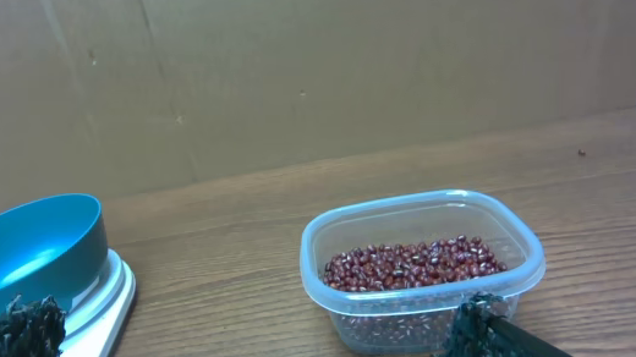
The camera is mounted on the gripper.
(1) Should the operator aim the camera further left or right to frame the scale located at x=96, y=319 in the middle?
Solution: Left
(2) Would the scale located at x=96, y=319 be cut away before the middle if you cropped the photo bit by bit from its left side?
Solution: Yes
